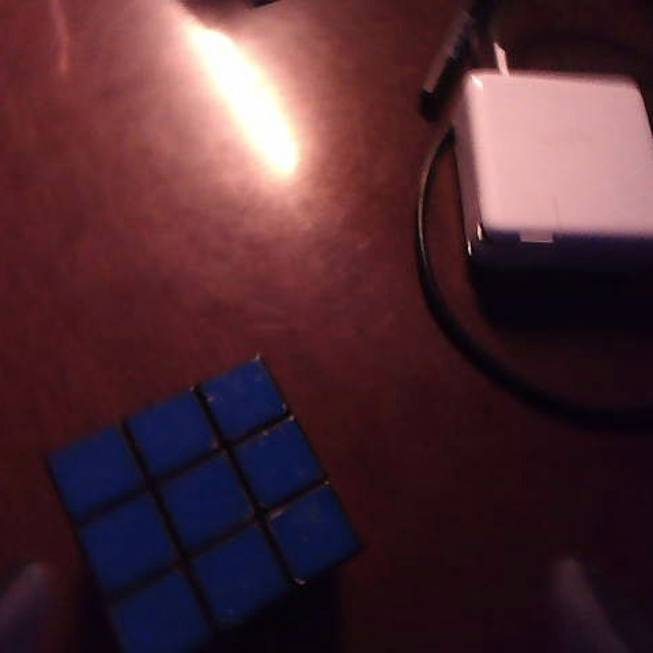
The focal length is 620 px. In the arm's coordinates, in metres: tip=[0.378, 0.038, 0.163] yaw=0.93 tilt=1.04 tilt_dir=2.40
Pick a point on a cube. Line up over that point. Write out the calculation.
Cube: pixel (204, 505)
Spot straight below the gripper: (282, 591)
Gap right in the image ≈ -0.020 m
Gap up in the image ≈ 0.018 m
Image right, in the arm's axes = (cos(yaw), sin(yaw)) = (cos(0.93), sin(0.93)) = (0.598, 0.802)
Image up, in the arm's axes = (-sin(yaw), cos(yaw)) = (-0.802, 0.598)
Move = gap right × image right + gap up × image up = -0.020 × (0.598, 0.802) + 0.018 × (-0.802, 0.598) = (-0.026, -0.005) m
Goal = tip + move = (0.378, 0.038) + (-0.026, -0.005) = (0.352, 0.033) m
Length of the move = √((-0.026)² + (-0.005)²) = 0.026 m
Lined up before the move (within 0.02 m)? 0.026 ≥ 0.02, so no
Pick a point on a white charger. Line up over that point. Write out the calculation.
White charger: pixel (563, 155)
Spot straight below the gripper: (282, 591)
Gap right in the image ≈ 0.100 m
Gap up in the image ≈ 0.165 m
Image right, in the arm's axes = (cos(yaw), sin(yaw)) = (cos(0.93), sin(0.93)) = (0.598, 0.802)
Image up, in the arm's axes = (-sin(yaw), cos(yaw)) = (-0.802, 0.598)
Move = gap right × image right + gap up × image up = 0.100 × (0.598, 0.802) + 0.165 × (-0.802, 0.598) = (-0.073, 0.179) m
Goal = tip + move = (0.378, 0.038) + (-0.073, 0.179) = (0.305, 0.217) m
Length of the move = √((-0.073)² + 0.179²) = 0.193 m
Lined up before the move (within 0.02 m)? 0.193 ≥ 0.02, so no
